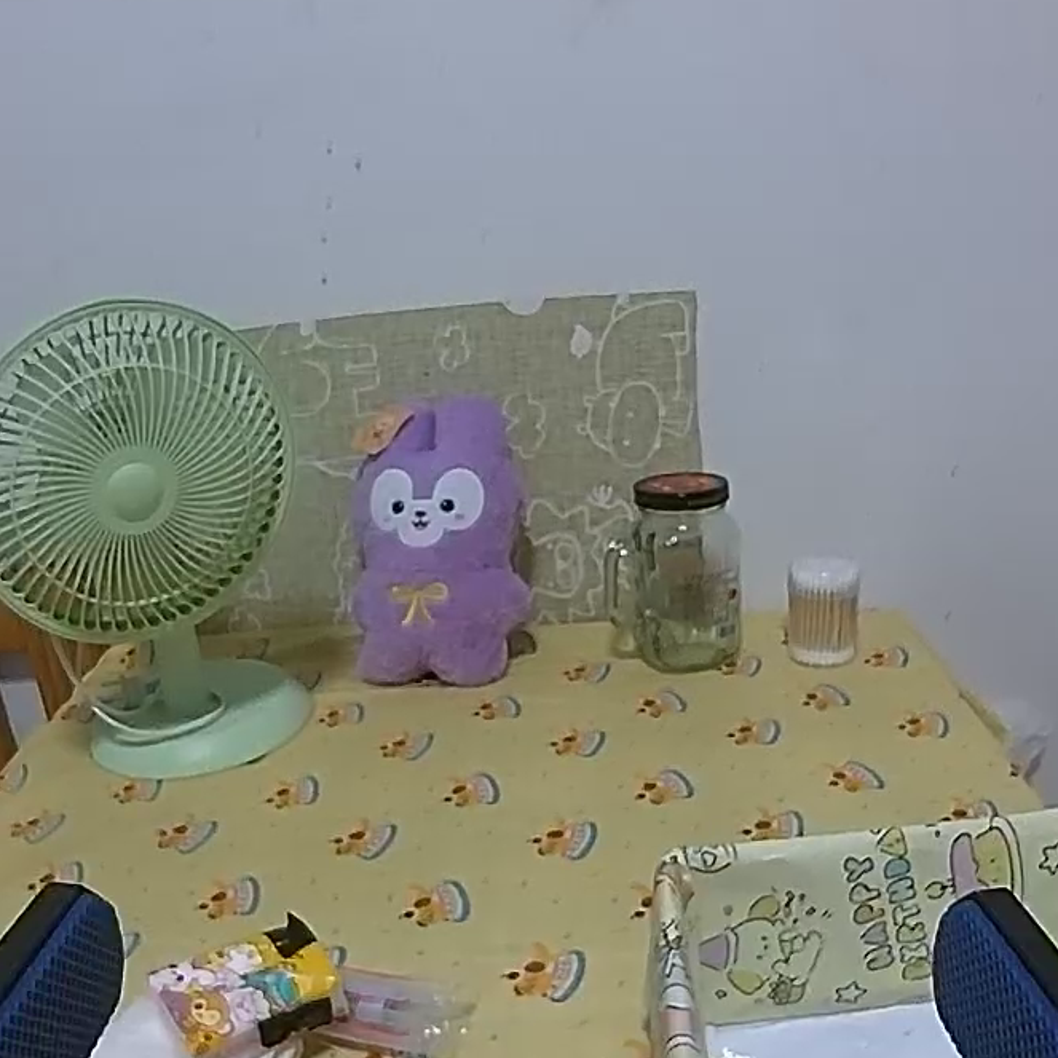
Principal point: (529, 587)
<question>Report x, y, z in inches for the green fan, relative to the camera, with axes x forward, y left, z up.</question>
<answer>21.1, 9.3, 3.8</answer>
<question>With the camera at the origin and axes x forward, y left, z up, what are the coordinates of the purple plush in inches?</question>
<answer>29.3, 2.6, 3.4</answer>
